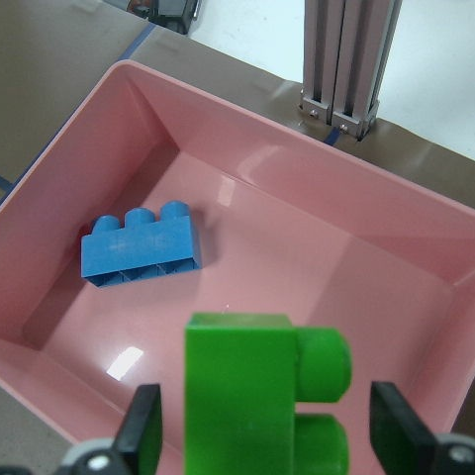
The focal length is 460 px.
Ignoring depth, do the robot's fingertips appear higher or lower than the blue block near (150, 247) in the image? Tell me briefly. In the image, the robot's fingertips appear lower than the blue block near (150, 247).
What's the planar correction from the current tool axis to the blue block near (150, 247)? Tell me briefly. Go 7.8 centimeters left and 2.9 centimeters up.
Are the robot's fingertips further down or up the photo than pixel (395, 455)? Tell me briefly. In the photo, the robot's fingertips appear further up.
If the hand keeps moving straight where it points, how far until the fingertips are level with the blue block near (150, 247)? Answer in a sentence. Along the gripper's pointing direction, the blue block near (150, 247) lies ahead of the fingertips by 21.2 centimeters.
